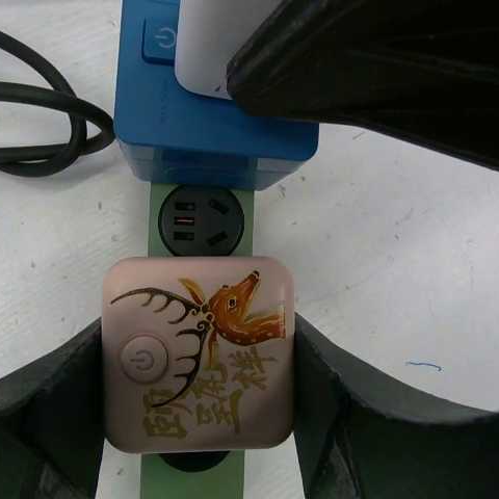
Rejecting the object shown lower in the frame, which of the blue adapter or the pink plug would be chosen?
the blue adapter
Suppose the image is rotated 180 degrees. Which of the pink plug or the blue adapter would end up nearer the top edge?
the pink plug
